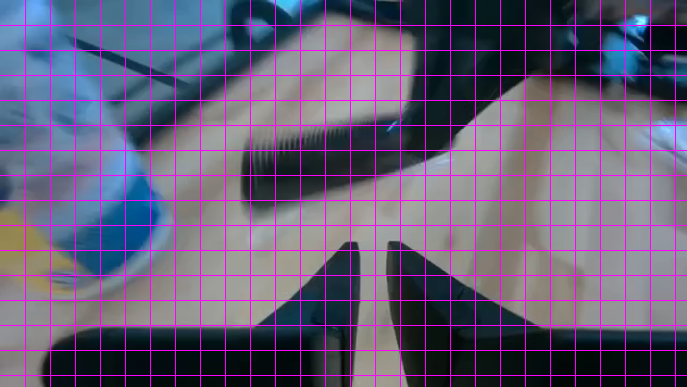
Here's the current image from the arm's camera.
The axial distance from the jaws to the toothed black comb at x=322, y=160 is 0.057 metres.
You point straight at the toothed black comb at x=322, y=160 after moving 0.021 metres left and 0.017 metres up.
